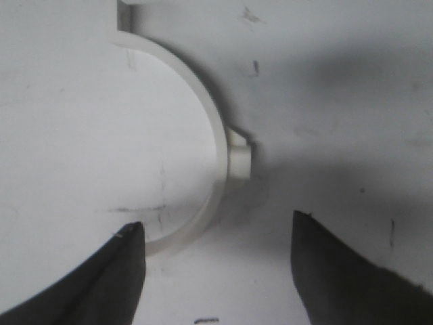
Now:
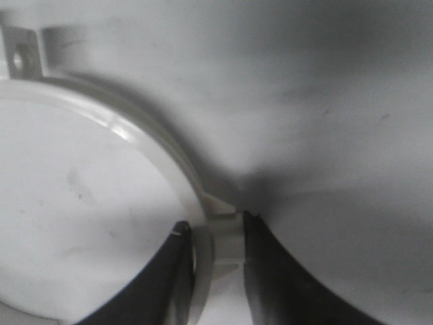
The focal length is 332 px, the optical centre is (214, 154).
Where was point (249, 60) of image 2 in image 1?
out of view
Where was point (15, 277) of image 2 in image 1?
out of view
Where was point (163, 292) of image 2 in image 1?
on the gripper
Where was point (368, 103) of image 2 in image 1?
[52, 84]
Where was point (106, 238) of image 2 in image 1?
out of view
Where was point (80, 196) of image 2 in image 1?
out of view
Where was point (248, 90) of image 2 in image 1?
out of view
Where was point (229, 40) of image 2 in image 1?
out of view
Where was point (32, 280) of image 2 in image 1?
out of view
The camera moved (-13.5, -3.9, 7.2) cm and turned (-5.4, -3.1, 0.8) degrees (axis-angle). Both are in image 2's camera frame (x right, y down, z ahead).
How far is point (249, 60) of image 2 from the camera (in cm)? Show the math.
Same point in image 1: out of view, so can't triangulate
Depth ~ 11.7 cm
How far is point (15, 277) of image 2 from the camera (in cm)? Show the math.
Same point in image 1: out of view, so can't triangulate
Depth ~ 14.9 cm
